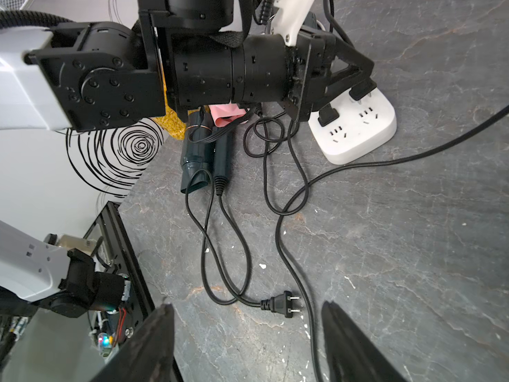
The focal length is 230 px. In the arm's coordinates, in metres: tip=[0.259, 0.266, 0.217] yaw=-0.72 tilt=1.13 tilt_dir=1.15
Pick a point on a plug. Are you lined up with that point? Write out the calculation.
Plug: at (279, 303)
Going straight down, the gripper lands at: (353, 336)
Offset right in the picture ≈ -0.077 m
Offset up in the picture ≈ 0.032 m
Picture right, in the arm's axes = (cos(yaw), sin(yaw)) = (cos(-0.72), sin(-0.72)) = (0.752, -0.659)
Picture up, in the arm's axes = (-sin(yaw), cos(yaw)) = (0.659, 0.752)
Move = offset right * picture right + offset up * picture up = -0.077 * (0.752, -0.659) + 0.032 * (0.659, 0.752) = (-0.037, 0.075) m
New position = tip + move = (0.259, 0.266) + (-0.037, 0.075) = (0.222, 0.341) m
Length of the move = sqrt((-0.037)^2 + 0.075^2) = 0.084 m
Lined up (within 0.02 m)? 0.084 >= 0.02, so no
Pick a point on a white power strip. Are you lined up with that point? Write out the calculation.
White power strip: at (364, 125)
Going straight down, the gripper lands at: (353, 336)
Offset right in the picture ≈ 0.071 m
Offset up in the picture ≈ 0.214 m
Picture right, in the arm's axes = (cos(yaw), sin(yaw)) = (cos(-0.72), sin(-0.72)) = (0.752, -0.659)
Picture up, in the arm's axes = (-sin(yaw), cos(yaw)) = (0.659, 0.752)
Move = offset right * picture right + offset up * picture up = 0.071 * (0.752, -0.659) + 0.214 * (0.659, 0.752) = (0.194, 0.114) m
New position = tip + move = (0.259, 0.266) + (0.194, 0.114) = (0.453, 0.380) m
Length of the move = sqrt(0.194^2 + 0.114^2) = 0.225 m
Lined up (within 0.02 m)? 0.225 >= 0.02, so no
